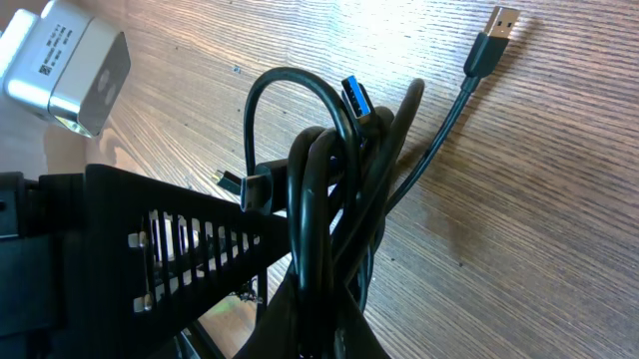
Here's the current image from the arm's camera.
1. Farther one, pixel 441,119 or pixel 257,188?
pixel 441,119
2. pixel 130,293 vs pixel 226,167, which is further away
pixel 226,167
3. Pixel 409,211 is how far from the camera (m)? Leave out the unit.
0.211
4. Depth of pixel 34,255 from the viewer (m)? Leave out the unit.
0.095
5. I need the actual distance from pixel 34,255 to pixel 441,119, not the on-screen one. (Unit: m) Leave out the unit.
0.191
